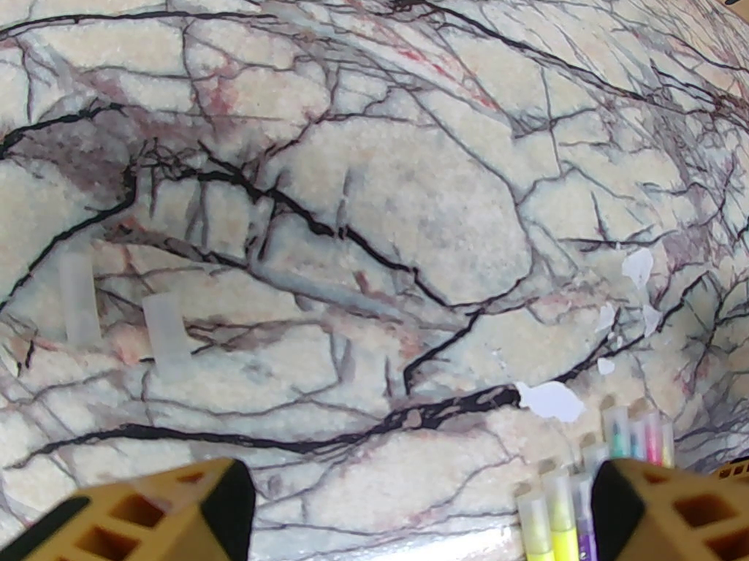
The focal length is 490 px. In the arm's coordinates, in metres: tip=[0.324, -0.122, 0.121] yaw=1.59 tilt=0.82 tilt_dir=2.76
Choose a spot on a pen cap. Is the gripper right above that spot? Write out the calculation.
Pen cap: pixel (530, 504)
Going straight down, the gripper lands at: (294, 422)
Gap right in the image ≈ 0.119 m
Gap up in the image ≈ -0.050 m
Image right, in the arm's axes = (cos(yaw), sin(yaw)) = (cos(1.59), sin(1.59)) = (-0.019, 1.000)
Image up, in the arm's axes = (-sin(yaw), cos(yaw)) = (-1.000, -0.019)
Move = gap right × image right + gap up × image up = 0.119 × (-0.019, 1.000) + (-0.050) × (-1.000, -0.019) = (0.048, 0.120) m
Target = tip + move = (0.324, -0.122) + (0.048, 0.120) = (0.372, -0.002) m
Length of the move = √(0.048² + 0.120²) = 0.129 m
Lined up (within 0.02 m)? 0.129 ≥ 0.02, so no
